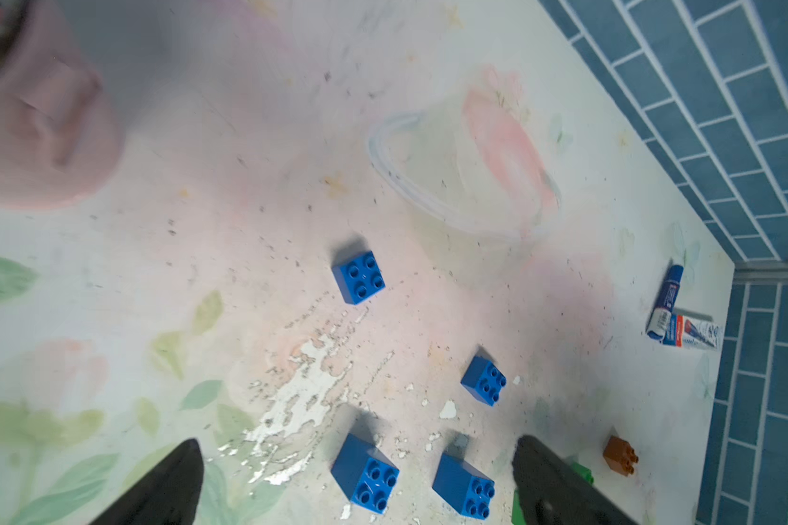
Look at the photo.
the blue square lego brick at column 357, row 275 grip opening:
0.035 metres
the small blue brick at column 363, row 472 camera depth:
0.234 metres
